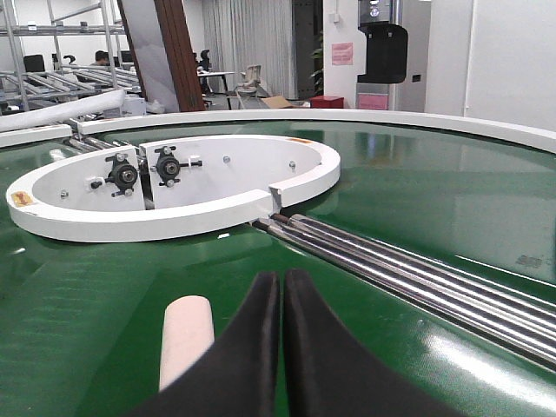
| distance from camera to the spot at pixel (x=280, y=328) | 10.5cm. |
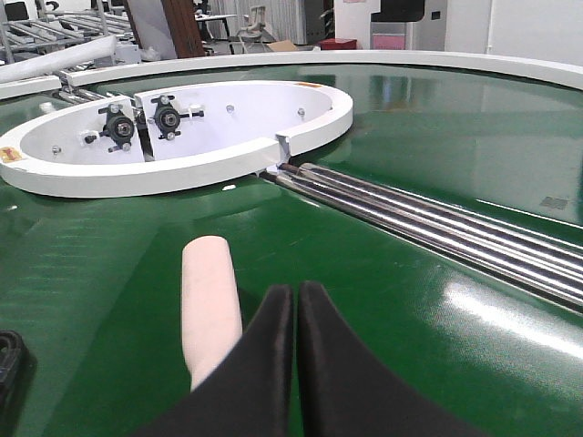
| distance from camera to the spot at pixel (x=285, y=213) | 53.3cm. |
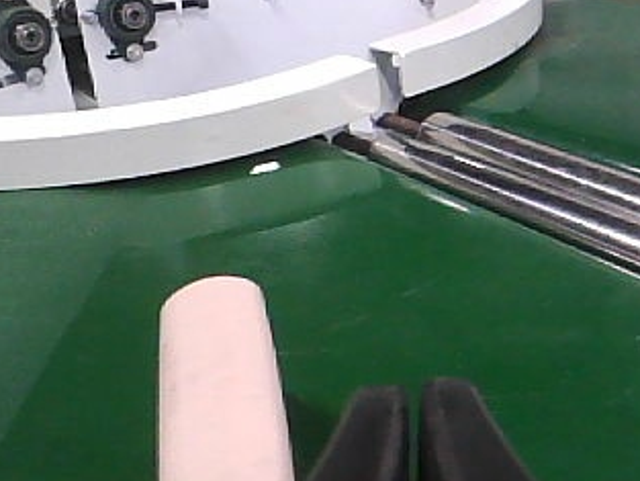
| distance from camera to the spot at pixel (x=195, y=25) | 113.4cm. |
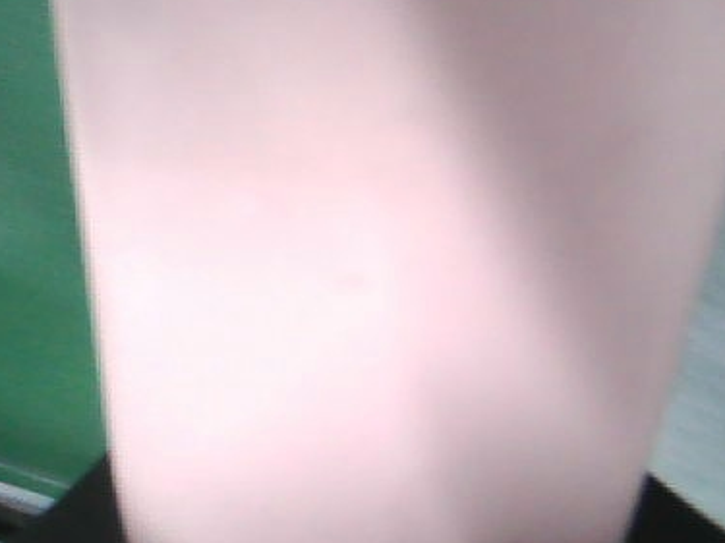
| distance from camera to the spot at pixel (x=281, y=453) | 7.3cm. |
